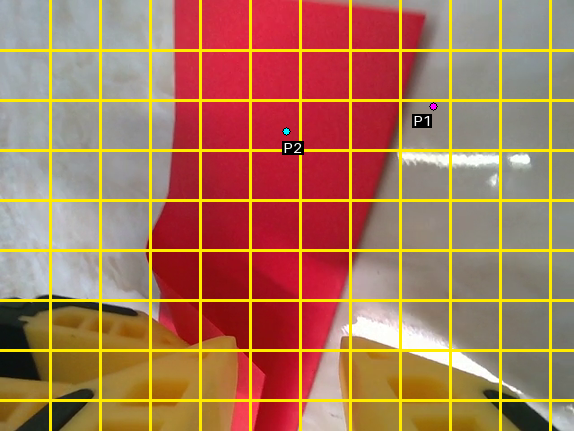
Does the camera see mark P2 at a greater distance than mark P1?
Yes
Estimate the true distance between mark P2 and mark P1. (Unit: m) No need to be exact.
0.05
